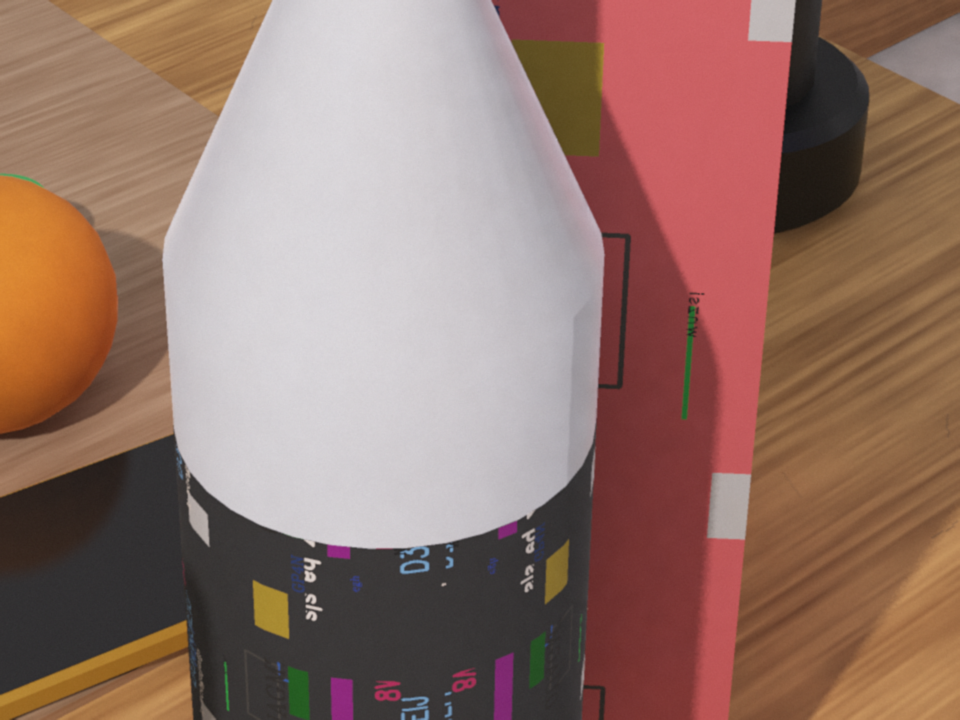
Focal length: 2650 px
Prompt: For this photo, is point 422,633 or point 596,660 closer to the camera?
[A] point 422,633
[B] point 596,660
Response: A

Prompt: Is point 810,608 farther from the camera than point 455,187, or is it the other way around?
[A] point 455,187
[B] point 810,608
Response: B

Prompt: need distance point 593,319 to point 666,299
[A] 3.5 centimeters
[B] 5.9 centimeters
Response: B

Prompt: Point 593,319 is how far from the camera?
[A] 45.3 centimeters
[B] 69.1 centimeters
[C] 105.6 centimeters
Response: A

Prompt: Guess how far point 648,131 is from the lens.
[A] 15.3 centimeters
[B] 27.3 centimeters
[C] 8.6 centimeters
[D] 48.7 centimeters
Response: D

